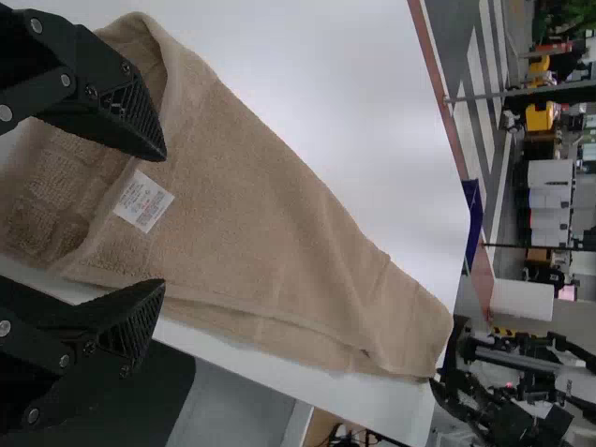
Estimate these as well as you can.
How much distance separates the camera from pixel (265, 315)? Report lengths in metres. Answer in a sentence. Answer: From the lens, pixel (265, 315) is about 0.340 m away.
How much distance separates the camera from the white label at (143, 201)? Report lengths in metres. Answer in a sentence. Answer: From the lens, the white label at (143, 201) is about 0.236 m away.
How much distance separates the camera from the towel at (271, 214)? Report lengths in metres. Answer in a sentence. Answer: From the lens, the towel at (271, 214) is about 0.338 m away.
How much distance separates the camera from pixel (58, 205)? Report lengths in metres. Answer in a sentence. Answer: From the lens, pixel (58, 205) is about 0.193 m away.
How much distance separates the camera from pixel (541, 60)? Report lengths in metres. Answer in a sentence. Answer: From the lens, pixel (541, 60) is about 7.414 m away.
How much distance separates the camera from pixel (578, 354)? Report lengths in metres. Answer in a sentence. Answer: From the lens, pixel (578, 354) is about 2.803 m away.
